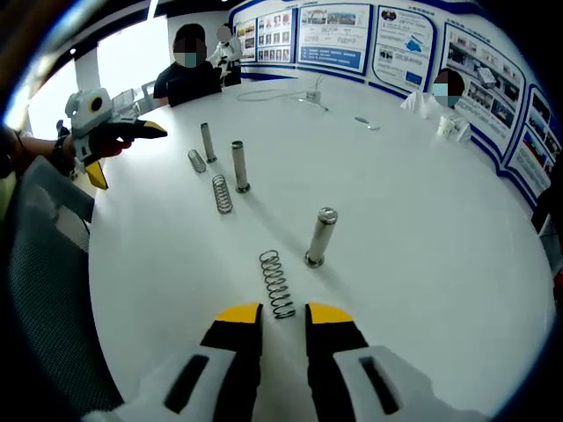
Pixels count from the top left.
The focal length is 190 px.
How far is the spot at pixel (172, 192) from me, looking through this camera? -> 0.202m.
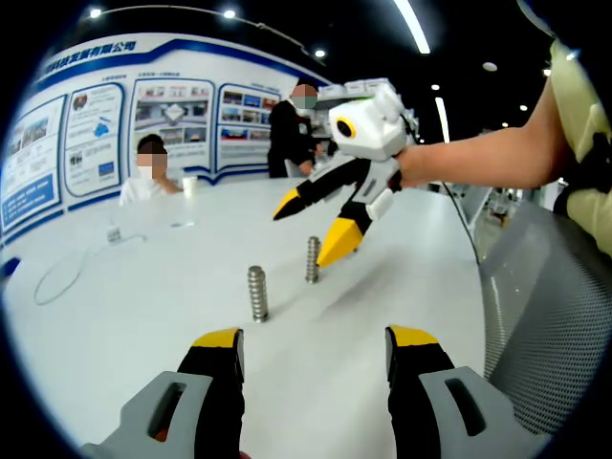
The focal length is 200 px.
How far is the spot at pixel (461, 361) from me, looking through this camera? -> 0.121m.
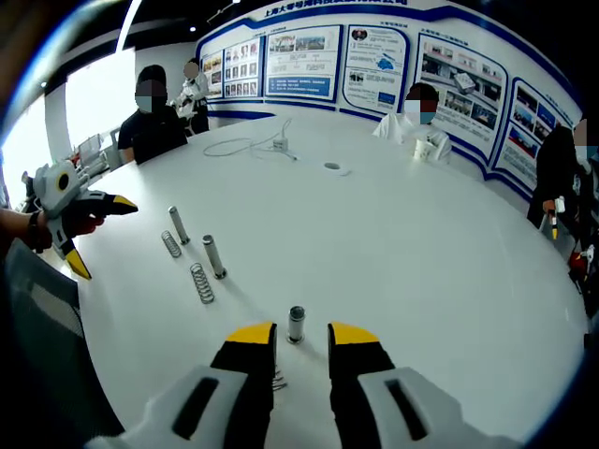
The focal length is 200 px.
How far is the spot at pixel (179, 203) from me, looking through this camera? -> 0.319m.
